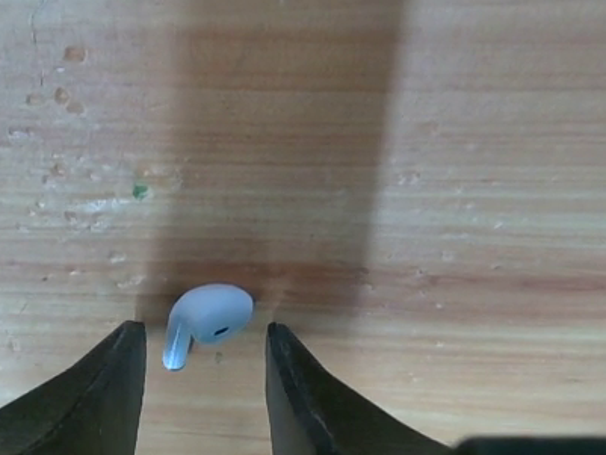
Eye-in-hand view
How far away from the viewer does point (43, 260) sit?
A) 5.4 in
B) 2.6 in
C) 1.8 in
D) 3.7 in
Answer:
A
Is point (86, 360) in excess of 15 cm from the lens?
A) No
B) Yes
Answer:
A
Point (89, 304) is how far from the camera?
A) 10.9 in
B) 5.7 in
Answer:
B
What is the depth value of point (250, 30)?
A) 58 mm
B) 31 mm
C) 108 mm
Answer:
C
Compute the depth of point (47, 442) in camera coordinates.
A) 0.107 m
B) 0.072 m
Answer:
B
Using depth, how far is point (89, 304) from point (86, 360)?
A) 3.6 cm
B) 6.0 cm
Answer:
A
